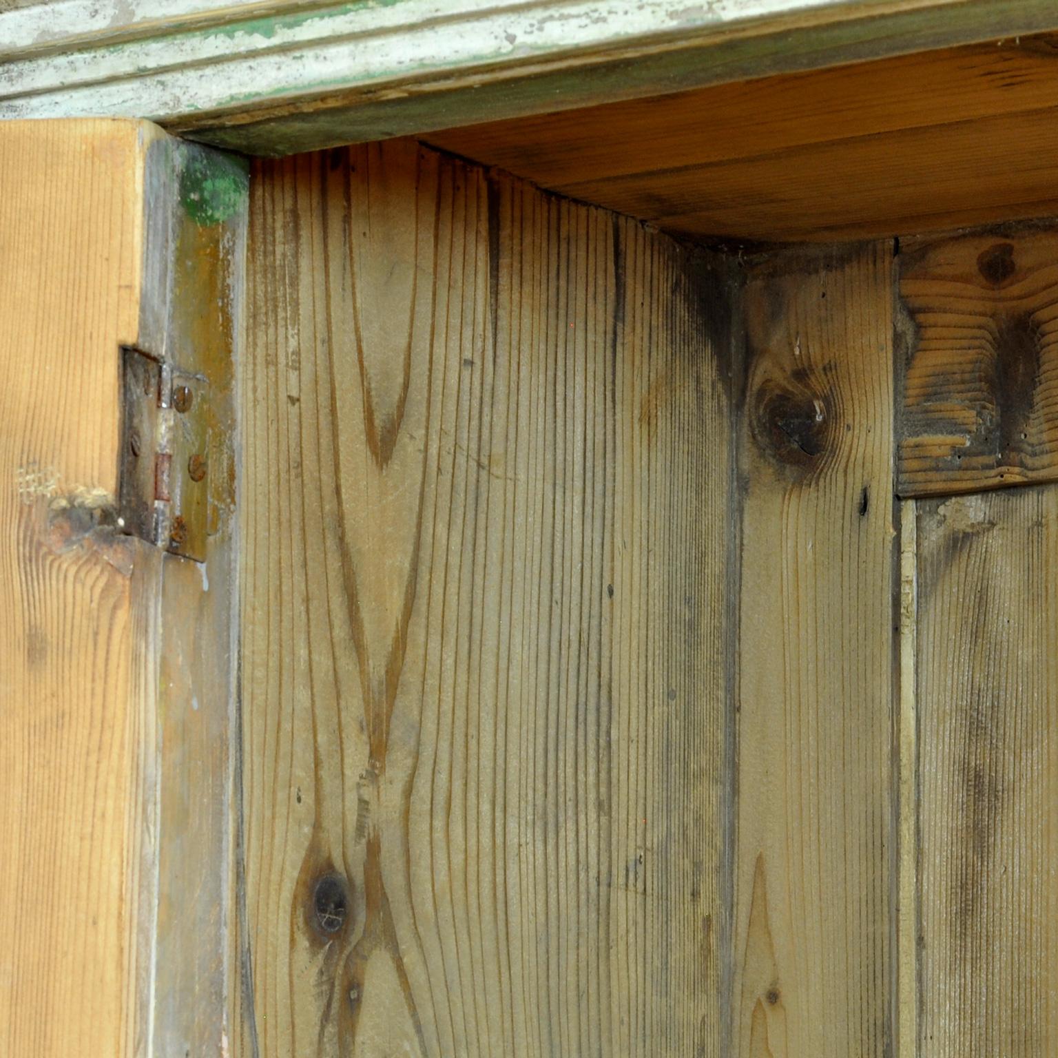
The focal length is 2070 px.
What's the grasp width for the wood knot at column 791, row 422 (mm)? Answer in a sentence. The width of the wood knot at column 791, row 422 is 32 mm.
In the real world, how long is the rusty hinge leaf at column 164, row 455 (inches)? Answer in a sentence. Judging from the image, the rusty hinge leaf at column 164, row 455 is about 2.4 in long.
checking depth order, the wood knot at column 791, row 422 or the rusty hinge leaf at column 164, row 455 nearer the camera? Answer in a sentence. In the depth comparison of the wood knot at column 791, row 422 and the rusty hinge leaf at column 164, row 455, the closer one is the rusty hinge leaf.
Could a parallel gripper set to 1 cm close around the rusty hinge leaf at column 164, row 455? no
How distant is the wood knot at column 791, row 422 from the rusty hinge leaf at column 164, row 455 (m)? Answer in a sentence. The real-world distance between the rusty hinge leaf at column 164, row 455 and the wood knot at column 791, row 422 is approximately 0.296 m.
